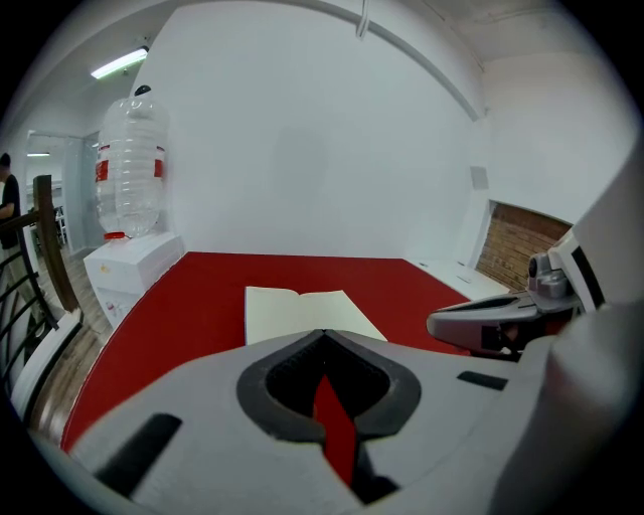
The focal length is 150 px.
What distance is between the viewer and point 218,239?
569mm

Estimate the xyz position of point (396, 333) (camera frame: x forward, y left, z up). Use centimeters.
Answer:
(33.9, -18.9, -19.6)

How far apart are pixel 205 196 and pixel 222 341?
541mm

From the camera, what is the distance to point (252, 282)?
1.476ft

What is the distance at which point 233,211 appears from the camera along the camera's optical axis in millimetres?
550

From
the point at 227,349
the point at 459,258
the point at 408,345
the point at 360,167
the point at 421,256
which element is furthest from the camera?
the point at 459,258

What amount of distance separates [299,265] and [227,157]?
1.695 feet

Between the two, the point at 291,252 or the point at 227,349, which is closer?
the point at 227,349

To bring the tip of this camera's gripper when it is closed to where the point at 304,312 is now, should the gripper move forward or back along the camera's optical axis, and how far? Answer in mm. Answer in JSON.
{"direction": "forward", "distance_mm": 238}

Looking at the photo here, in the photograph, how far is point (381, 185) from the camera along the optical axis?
2.322 feet

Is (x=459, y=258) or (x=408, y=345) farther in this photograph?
(x=459, y=258)

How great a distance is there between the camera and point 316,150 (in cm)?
55.8

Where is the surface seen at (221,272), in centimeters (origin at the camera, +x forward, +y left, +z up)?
(46.4, 34.3, -5.4)

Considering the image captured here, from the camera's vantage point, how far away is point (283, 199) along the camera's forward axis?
0.60 m

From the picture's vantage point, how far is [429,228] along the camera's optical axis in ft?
3.06

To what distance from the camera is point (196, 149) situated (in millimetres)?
408

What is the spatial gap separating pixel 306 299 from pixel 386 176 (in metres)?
0.71

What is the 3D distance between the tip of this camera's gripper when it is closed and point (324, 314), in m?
0.27

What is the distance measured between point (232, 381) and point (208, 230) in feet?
2.23

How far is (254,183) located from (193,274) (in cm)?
40.0

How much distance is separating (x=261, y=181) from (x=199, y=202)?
264 millimetres

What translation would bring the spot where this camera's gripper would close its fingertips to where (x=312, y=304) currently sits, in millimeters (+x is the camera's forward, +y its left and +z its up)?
(282, 34, -74)

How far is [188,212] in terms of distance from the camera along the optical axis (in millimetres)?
486

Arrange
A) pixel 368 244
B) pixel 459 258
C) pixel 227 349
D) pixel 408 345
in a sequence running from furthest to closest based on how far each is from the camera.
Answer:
pixel 459 258
pixel 368 244
pixel 408 345
pixel 227 349

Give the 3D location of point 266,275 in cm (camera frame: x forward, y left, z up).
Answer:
(50.3, 19.3, -6.5)

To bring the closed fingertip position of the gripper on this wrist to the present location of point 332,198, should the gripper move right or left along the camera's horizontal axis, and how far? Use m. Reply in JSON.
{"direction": "right", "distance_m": 0.038}
